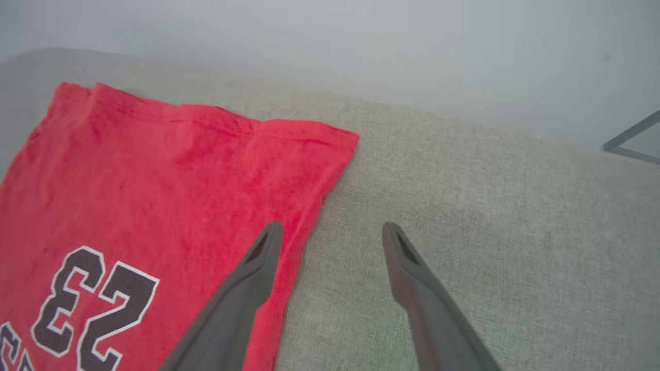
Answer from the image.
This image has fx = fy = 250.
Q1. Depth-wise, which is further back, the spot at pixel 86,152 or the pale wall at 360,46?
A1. Between the spot at pixel 86,152 and the pale wall at 360,46, the more distant from the lens is the pale wall at 360,46.

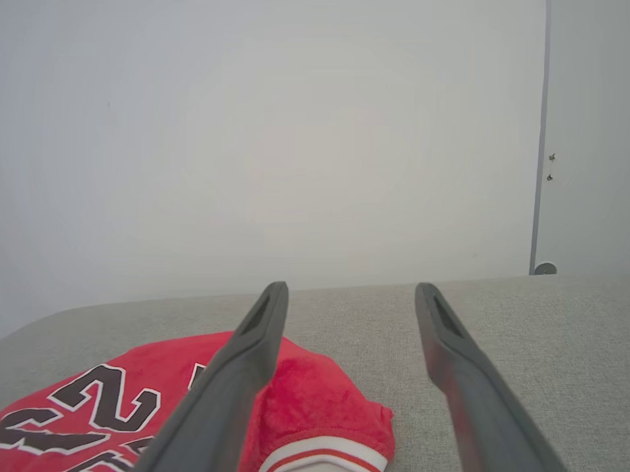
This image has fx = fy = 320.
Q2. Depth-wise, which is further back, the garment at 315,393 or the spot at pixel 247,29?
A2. Between the garment at 315,393 and the spot at pixel 247,29, the more distant from the lens is the spot at pixel 247,29.

